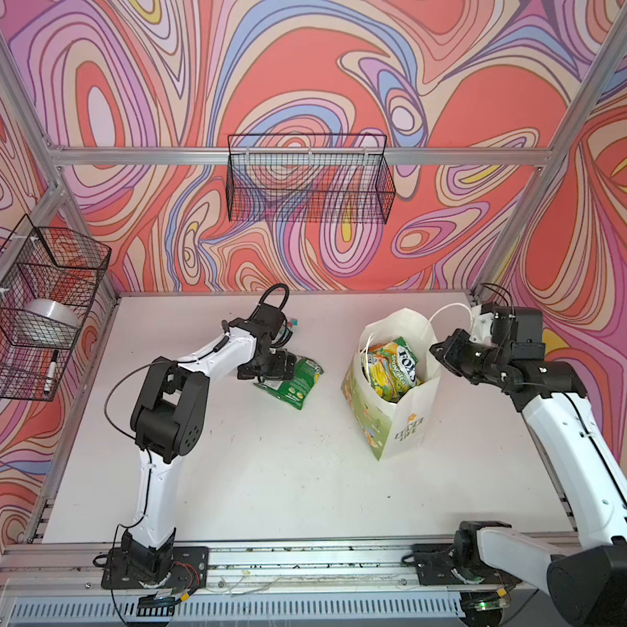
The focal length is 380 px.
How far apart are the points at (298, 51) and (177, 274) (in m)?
0.688
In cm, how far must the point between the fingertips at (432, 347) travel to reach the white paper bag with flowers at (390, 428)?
18.9
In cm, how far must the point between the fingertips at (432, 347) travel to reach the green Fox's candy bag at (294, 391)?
35.3
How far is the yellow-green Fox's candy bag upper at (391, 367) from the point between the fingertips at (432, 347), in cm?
9.5
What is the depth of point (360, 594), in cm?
72.3
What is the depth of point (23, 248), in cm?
78.6
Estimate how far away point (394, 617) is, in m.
0.708
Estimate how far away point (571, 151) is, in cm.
89.4
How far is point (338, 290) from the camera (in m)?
1.288
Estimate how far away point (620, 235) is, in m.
0.755
